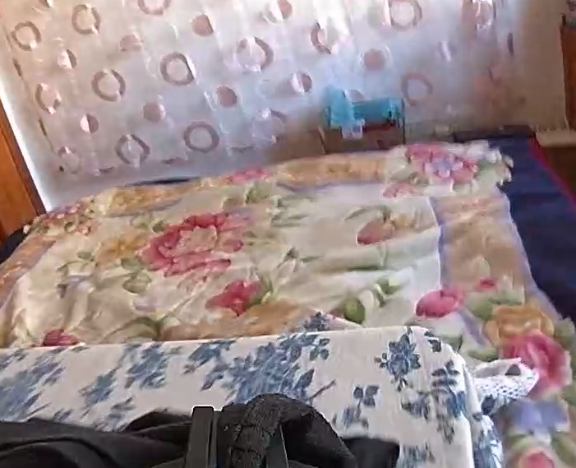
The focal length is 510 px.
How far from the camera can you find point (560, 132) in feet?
5.758

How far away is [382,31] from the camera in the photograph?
178.2 centimetres

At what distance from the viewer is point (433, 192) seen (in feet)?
3.706

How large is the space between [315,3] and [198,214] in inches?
39.56

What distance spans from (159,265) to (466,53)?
1399 millimetres

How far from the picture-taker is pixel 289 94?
193.1 centimetres

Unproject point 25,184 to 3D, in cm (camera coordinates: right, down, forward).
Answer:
(-117.2, -25.2, 210.7)

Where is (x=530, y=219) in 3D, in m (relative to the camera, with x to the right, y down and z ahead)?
(0.498, -0.043, 0.974)

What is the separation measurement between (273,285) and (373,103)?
120.7 centimetres

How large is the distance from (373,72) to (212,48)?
61.0 centimetres

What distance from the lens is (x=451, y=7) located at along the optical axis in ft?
5.595

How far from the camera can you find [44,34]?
1.865 m

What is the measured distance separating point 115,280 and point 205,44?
1.157 metres

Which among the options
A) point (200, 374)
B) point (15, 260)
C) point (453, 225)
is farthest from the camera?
point (15, 260)

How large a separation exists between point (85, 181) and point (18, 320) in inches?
51.59

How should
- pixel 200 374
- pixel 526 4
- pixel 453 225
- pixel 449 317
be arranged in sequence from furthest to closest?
pixel 526 4
pixel 453 225
pixel 449 317
pixel 200 374

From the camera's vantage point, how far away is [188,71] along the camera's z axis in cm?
191.7

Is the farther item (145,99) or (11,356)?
(145,99)

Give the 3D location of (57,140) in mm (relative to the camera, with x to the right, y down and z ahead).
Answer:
(-1000, -438, 2080)

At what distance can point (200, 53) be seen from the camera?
188.3 centimetres

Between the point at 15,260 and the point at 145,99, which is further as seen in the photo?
the point at 145,99

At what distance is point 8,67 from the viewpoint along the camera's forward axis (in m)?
1.931

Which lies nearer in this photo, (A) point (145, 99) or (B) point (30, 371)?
(B) point (30, 371)
